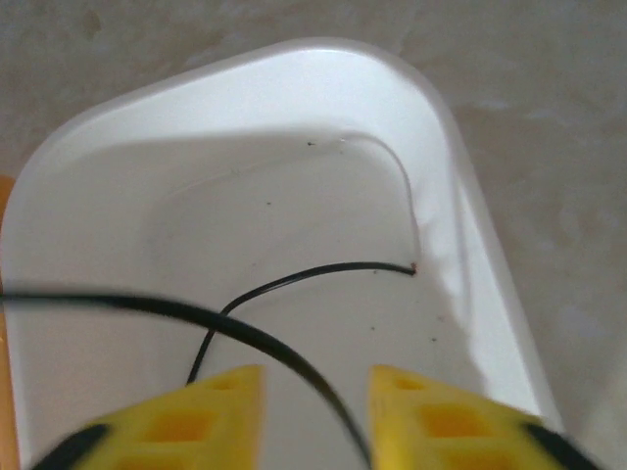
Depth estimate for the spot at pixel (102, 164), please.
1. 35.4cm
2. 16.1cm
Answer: 2.
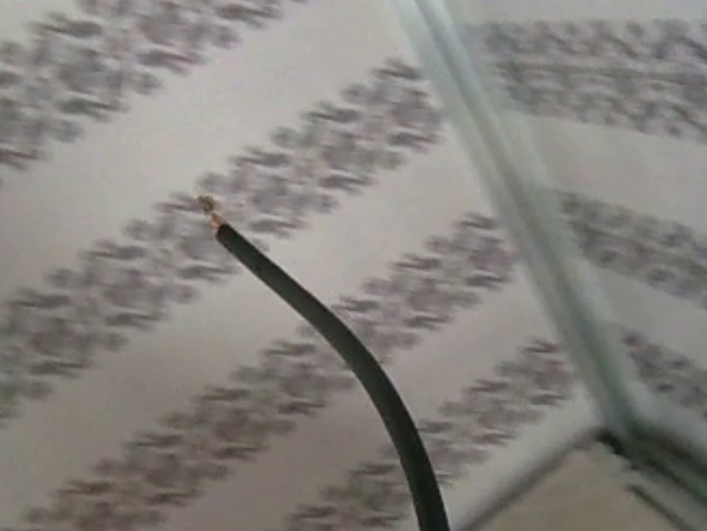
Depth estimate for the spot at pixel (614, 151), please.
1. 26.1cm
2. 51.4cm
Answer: 2.
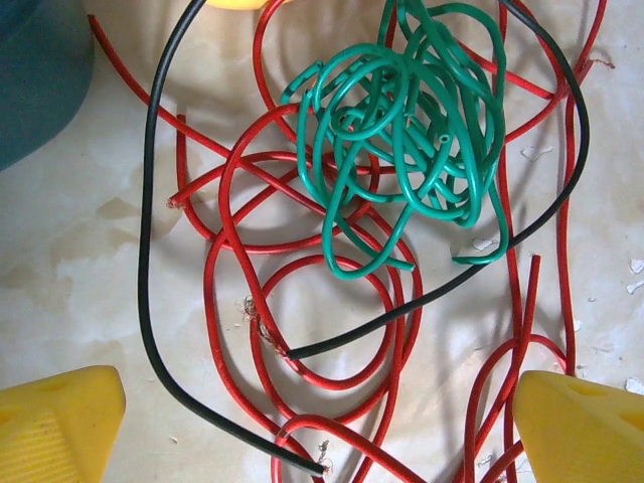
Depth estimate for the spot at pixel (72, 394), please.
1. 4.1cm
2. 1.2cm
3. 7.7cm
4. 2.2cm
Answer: 3.
